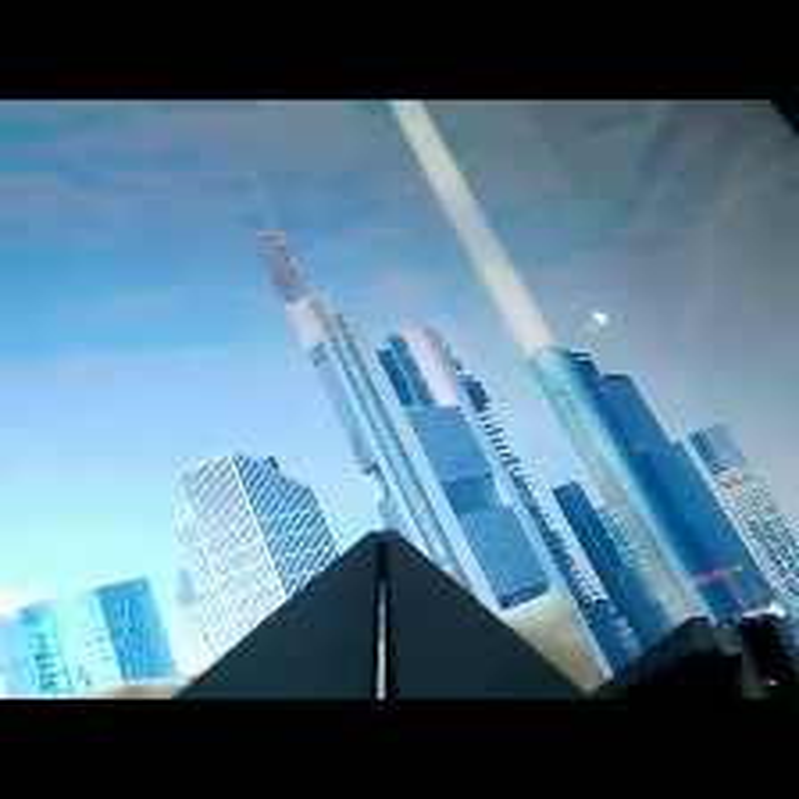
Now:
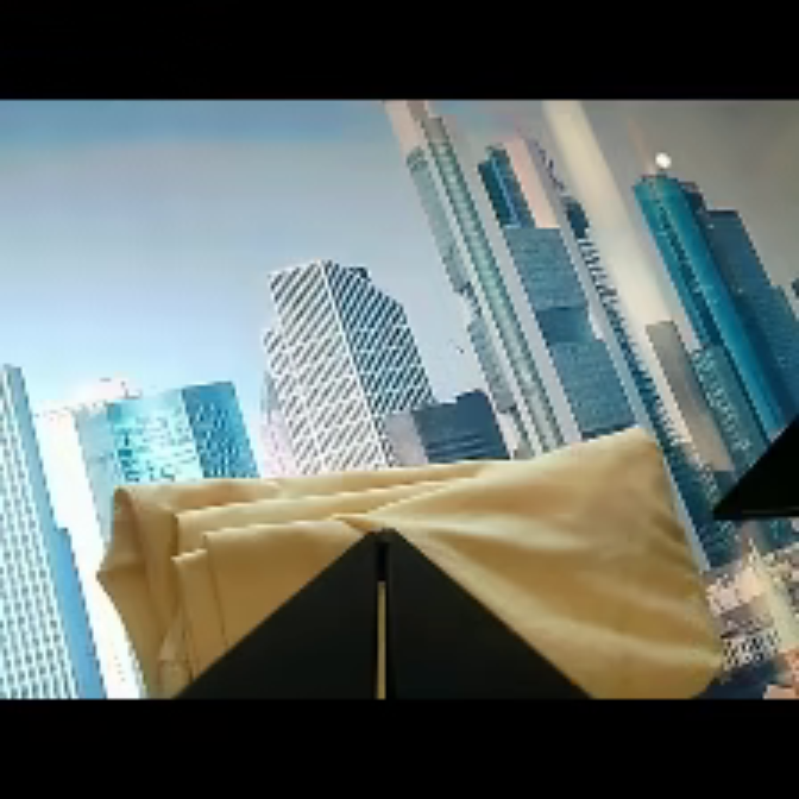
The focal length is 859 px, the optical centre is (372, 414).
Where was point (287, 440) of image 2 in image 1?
[204, 631]
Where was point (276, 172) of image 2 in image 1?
[187, 377]
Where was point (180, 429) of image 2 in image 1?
[94, 629]
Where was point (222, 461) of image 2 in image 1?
[140, 658]
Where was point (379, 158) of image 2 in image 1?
[285, 356]
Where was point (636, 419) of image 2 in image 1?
[550, 579]
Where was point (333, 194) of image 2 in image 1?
[242, 392]
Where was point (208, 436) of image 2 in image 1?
[125, 634]
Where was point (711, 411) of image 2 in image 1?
[624, 566]
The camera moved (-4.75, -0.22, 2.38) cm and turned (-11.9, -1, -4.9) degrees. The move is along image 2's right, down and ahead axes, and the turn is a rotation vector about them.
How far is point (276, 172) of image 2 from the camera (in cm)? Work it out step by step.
Match in image 1: (187, 377)
Lens distortion: small
Without the rotation = (187, 377) rotated by (11.9, 1, 4.9) degrees = (209, 179)
Parallax in x = 209 - 276 = -67 px
Pixels from centre = 209 - 372 = -163 px
Depth = (focal length · move right - pixels from centre · move ahead) / parallax = (859 · (-4.75) - (-163) · 2.38) / (-67) = (-4080.25 - (-387.94)) / (-67) = -3692.31 / (-67) = 55.1 cm
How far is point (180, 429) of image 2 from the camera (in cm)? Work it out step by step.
Match in image 1: (94, 629)
Lens distortion: small
Without the rotation = (94, 629) rotated by (11.9, 1, 4.9) degrees = (108, 423)
Parallax in x = 108 - 180 = -72 px
Pixels from centre = 108 - 372 = -264 px
Depth = (focal length · move right - pixels from centre · move ahead) / parallax = (859 · (-4.75) - (-264) · 2.38) / (-72) = (-4080.25 - (-628.32)) / (-72) = -3451.93 / (-72) = 47.9 cm
